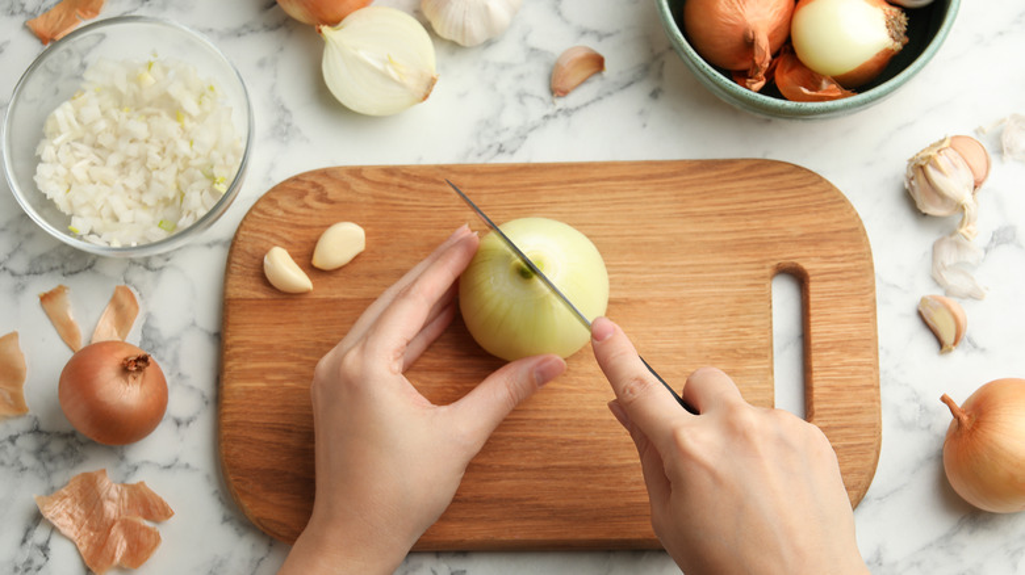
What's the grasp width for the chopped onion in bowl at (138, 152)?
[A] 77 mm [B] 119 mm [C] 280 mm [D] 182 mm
[B] 119 mm
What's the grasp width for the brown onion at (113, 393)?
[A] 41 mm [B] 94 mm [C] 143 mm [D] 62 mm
[D] 62 mm
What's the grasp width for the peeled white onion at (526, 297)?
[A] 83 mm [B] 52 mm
[A] 83 mm
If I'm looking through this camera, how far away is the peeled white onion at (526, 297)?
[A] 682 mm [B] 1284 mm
[A] 682 mm
